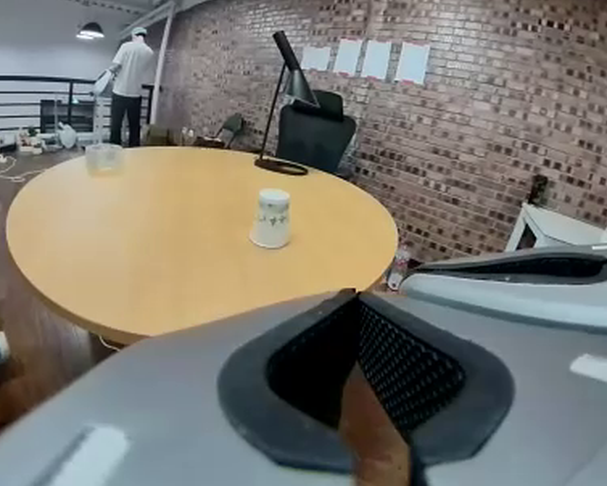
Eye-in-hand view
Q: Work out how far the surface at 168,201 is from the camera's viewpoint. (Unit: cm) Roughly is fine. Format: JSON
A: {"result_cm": 54}
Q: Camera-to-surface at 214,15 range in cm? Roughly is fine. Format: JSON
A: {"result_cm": 242}
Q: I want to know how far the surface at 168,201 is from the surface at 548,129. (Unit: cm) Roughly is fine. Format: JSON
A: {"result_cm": 192}
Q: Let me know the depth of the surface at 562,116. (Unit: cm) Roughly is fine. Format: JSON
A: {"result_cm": 82}
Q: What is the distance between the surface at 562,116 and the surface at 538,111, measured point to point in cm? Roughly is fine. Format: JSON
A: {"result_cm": 17}
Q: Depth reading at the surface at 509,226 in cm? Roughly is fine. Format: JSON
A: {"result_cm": 127}
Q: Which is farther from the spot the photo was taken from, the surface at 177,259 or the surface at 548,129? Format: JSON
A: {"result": "surface at 548,129"}
